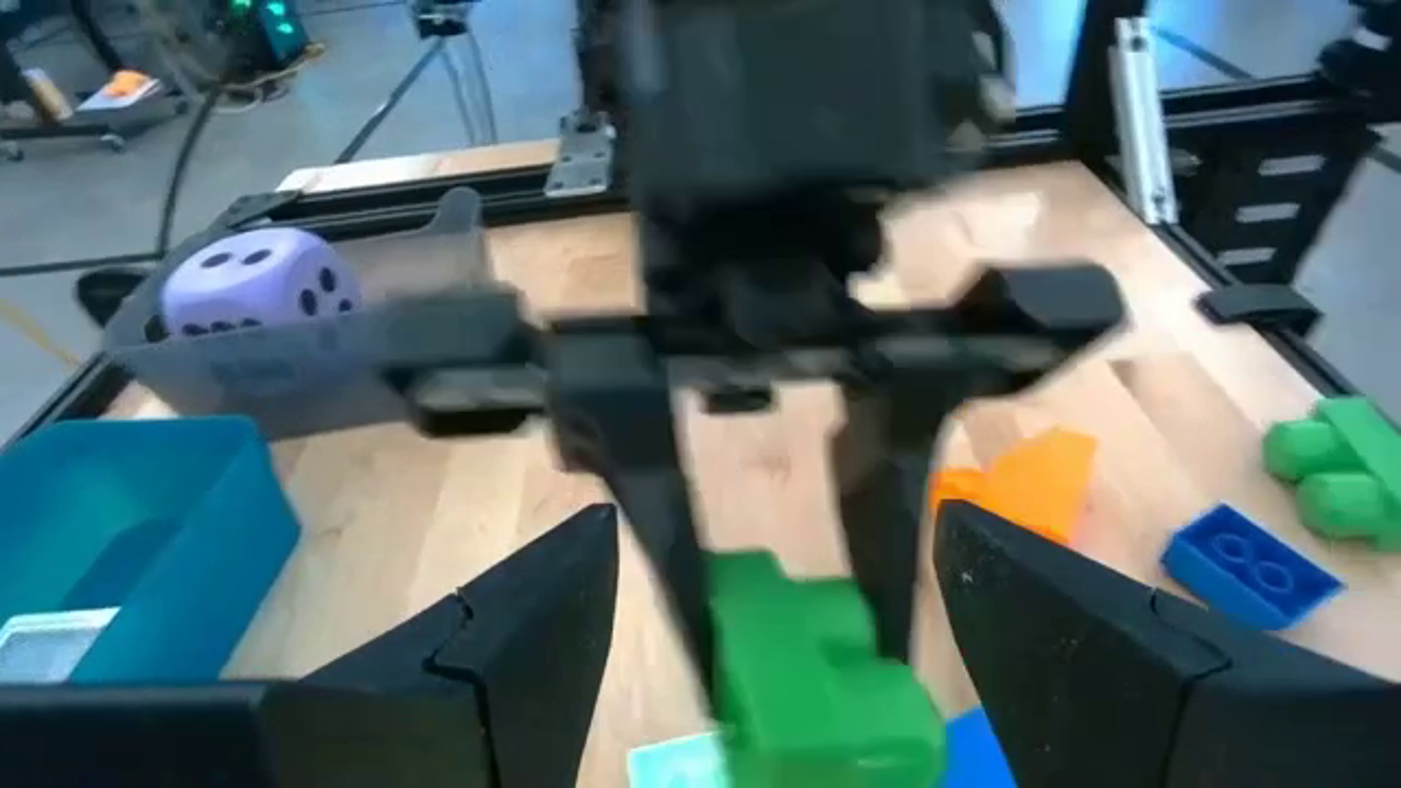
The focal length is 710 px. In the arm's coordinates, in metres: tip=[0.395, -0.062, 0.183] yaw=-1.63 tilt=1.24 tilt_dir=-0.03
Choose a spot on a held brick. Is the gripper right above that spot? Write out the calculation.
Held brick: at (811, 666)
Spot straight below the gripper: (777, 650)
Offset right in the picture ≈ 0.005 m
Offset up in the picture ≈ -0.004 m
Picture right, in the arm's axes = (cos(yaw), sin(yaw)) = (cos(-1.63), sin(-1.63)) = (-0.059, -0.998)
Picture up, in the arm's axes = (-sin(yaw), cos(yaw)) = (0.998, -0.059)
Move = offset right * picture right + offset up * picture up = 0.005 * (-0.059, -0.998) + (-0.004) * (0.998, -0.059) = (-0.004, -0.005) m
Target = tip + move = (0.395, -0.062) + (-0.004, -0.005) = (0.391, -0.067) m
Length of the move = sqrt((-0.004)^2 + (-0.005)^2) = 0.006 m
Lined up (within 0.02 m)? 0.006 < 0.02, so yes
